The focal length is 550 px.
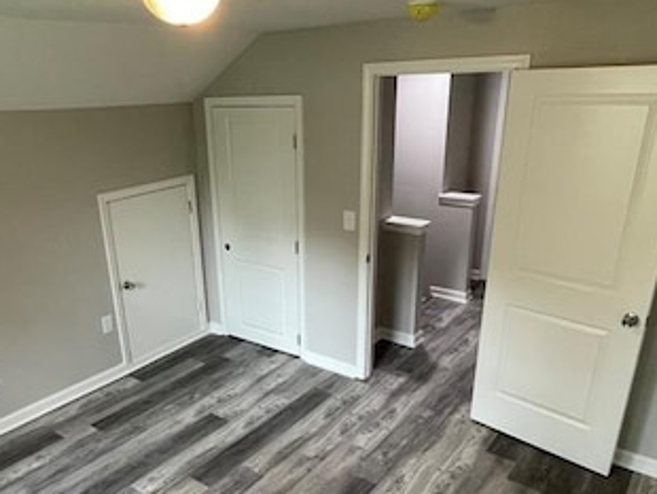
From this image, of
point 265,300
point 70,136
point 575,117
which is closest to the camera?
point 575,117

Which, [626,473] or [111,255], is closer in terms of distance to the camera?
[626,473]

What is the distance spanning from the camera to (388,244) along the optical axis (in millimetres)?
4247

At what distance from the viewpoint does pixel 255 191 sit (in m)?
3.90

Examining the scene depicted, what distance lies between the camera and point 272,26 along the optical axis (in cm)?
330

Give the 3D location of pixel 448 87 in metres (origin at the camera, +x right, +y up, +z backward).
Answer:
(0.92, 1.22, -4.72)

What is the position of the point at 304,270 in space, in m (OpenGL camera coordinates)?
(-0.19, -0.18, -3.85)

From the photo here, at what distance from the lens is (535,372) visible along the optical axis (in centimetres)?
300

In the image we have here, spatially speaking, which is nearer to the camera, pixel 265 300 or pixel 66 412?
pixel 66 412

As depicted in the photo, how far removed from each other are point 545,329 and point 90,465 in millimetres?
2539

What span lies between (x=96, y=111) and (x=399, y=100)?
99.9 inches

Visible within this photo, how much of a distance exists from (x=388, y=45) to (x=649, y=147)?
1.40 m

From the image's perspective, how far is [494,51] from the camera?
9.50 ft

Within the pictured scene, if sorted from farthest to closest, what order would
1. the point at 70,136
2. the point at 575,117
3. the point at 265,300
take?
the point at 265,300 → the point at 70,136 → the point at 575,117

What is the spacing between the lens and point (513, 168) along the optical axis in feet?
9.34

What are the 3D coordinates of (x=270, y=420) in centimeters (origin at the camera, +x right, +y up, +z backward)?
(-37, -109, -328)

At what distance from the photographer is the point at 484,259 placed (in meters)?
5.57

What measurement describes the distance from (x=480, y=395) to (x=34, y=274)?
275cm

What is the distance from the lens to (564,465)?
2937 millimetres

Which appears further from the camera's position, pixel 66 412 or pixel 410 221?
pixel 410 221

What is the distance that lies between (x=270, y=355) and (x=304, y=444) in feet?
3.77

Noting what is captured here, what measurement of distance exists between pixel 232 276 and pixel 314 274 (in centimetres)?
78

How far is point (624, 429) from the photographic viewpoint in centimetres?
292
